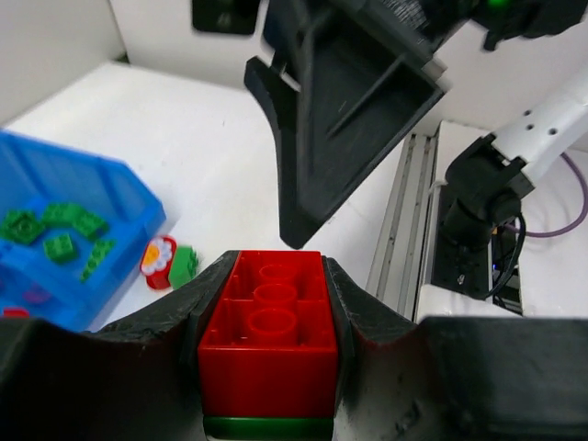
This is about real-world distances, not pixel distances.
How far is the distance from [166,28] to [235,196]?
1.577 feet

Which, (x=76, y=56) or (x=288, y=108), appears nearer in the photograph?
(x=288, y=108)

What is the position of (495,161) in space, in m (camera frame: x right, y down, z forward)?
(0.230, -0.072, 0.409)

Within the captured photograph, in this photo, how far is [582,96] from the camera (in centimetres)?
36.0

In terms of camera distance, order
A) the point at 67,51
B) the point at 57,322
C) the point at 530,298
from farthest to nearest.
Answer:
the point at 67,51
the point at 530,298
the point at 57,322

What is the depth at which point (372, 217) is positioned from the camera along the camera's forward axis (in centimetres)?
54.6

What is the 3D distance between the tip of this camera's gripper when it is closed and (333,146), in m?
0.054

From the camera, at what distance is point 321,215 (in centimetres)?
14.6

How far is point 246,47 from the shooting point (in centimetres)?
74.5

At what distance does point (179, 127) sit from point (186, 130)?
0.058 feet

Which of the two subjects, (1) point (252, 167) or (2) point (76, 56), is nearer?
(1) point (252, 167)

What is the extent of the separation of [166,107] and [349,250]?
0.473 meters

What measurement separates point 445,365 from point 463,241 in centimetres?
50.3

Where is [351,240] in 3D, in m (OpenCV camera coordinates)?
(0.081, 0.023, 0.513)

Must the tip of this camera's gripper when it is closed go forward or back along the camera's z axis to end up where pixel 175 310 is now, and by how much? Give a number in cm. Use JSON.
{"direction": "back", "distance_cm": 6.7}

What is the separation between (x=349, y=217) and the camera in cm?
54.3

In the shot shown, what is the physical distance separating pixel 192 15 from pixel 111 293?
324mm

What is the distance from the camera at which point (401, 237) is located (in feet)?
1.743

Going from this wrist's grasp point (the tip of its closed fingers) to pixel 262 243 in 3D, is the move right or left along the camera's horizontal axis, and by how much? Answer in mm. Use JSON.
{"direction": "left", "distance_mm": 38}

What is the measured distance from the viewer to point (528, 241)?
20.76 inches

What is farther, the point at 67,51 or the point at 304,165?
the point at 67,51

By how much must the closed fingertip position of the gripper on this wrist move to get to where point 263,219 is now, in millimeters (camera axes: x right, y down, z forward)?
(-39, -24, 380)

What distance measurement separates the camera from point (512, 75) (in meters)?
0.609

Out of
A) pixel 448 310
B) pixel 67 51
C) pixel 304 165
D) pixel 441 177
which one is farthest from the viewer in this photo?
pixel 67 51

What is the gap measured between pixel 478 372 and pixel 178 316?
63 mm

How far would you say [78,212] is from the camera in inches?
19.53

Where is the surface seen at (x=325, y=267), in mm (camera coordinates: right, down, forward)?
(11, 15, 125)
